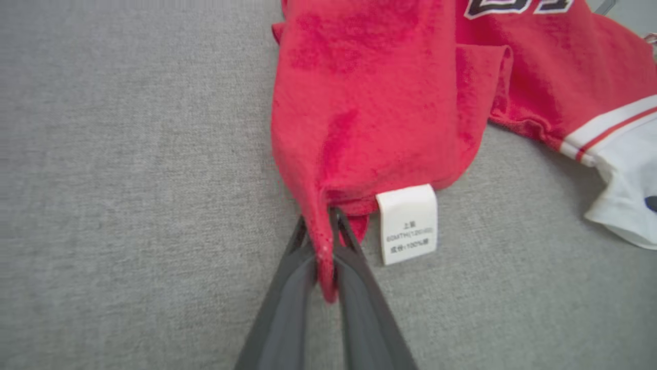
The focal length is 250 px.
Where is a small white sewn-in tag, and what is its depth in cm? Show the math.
Pixel: (407, 204)
Edges: (405, 188), (413, 257)
Apparent size = √((413 − 405)² + (257 − 188)²) = 69 px
True size ≈ 3.1 cm
Depth = focal length × true size ÷ apparent size = 250 × 3.1 ÷ 69 = 11.2 cm
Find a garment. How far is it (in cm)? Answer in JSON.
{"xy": [582, 89], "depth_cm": 16.2}
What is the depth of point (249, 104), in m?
0.137
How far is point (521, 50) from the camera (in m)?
0.164
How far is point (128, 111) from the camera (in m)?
0.122
